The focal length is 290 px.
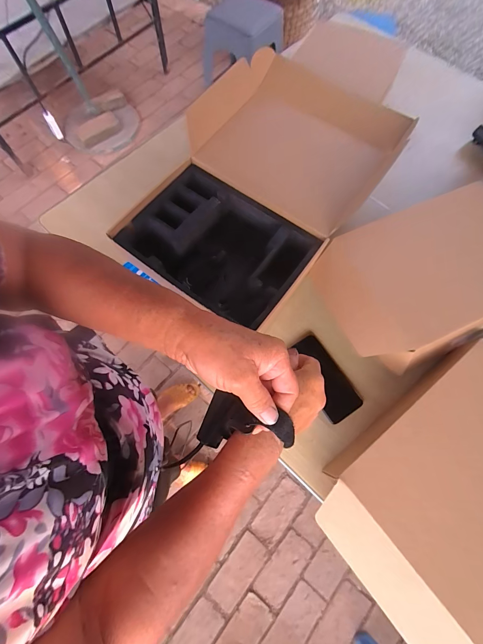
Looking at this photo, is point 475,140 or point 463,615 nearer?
point 463,615

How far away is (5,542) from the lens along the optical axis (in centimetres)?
16.3

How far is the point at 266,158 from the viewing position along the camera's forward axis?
2.156 ft

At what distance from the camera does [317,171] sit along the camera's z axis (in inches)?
25.51

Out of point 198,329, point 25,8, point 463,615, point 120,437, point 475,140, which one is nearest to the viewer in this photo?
point 198,329

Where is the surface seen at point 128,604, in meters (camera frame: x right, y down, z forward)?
(-0.087, 0.219, 0.225)

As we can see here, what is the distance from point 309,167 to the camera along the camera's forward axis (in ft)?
2.132

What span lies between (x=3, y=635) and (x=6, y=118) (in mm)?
2343

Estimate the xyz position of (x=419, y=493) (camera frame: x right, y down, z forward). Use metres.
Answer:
(0.268, 0.258, 0.439)

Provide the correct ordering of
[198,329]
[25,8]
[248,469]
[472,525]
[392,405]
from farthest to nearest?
[25,8] > [392,405] > [472,525] > [248,469] > [198,329]

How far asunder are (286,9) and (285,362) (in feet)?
8.580

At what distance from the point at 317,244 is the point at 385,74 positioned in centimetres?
59.5

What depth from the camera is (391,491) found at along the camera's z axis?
436 mm

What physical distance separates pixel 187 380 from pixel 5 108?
1858 millimetres

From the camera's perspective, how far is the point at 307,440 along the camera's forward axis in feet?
1.764

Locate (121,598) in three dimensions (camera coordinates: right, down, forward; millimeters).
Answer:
(-94, 216, 228)

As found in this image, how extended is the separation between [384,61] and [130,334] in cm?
98.9

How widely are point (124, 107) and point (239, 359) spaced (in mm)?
2329

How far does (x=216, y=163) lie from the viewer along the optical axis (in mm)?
651

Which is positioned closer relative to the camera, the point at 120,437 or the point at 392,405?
the point at 120,437

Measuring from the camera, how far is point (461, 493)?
443 mm

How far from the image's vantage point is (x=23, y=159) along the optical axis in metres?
1.721

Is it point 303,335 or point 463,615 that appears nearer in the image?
point 463,615
